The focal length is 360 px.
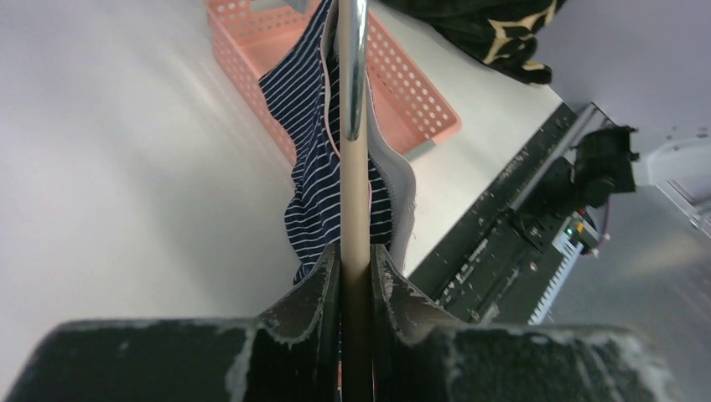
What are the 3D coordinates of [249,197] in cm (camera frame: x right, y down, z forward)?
(-13.1, -0.6, 42.6)

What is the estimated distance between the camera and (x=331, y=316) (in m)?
0.08

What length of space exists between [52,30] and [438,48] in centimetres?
56.2

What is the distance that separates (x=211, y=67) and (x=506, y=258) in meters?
0.48

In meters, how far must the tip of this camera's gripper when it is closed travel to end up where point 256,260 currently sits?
0.28

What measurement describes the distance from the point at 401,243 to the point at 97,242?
1.081ft

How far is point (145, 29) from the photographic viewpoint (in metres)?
0.47

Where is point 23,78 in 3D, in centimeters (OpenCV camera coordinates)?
(-37.0, -13.6, 39.4)

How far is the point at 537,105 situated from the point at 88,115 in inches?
27.93

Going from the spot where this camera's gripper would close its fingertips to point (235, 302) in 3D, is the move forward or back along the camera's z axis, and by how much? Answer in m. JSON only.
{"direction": "forward", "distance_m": 0.227}

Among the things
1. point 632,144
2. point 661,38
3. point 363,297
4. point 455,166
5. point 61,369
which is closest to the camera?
point 61,369

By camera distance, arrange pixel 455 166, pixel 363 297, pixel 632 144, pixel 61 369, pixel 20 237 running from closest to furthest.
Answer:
1. pixel 61 369
2. pixel 363 297
3. pixel 20 237
4. pixel 632 144
5. pixel 455 166

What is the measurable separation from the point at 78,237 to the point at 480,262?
0.47m

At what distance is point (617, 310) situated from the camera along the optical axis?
544 millimetres

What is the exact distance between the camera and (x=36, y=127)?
1.241 ft

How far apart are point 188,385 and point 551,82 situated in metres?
0.89

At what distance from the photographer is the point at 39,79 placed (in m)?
0.40

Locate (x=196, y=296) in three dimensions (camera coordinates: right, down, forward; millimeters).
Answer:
(-167, 96, 366)

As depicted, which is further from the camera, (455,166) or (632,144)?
(455,166)

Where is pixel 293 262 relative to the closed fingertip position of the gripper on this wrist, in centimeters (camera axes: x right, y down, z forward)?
(-7.5, 5.0, 26.4)

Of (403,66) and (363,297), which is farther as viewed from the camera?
(403,66)

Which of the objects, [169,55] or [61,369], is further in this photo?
[169,55]

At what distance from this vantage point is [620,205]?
2.128 feet

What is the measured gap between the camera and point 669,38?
2.010 feet

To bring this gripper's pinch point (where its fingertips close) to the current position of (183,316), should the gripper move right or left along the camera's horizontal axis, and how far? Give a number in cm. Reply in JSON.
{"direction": "left", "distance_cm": 17.4}

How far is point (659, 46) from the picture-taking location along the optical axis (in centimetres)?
62.7

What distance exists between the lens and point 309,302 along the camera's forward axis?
8.6 centimetres
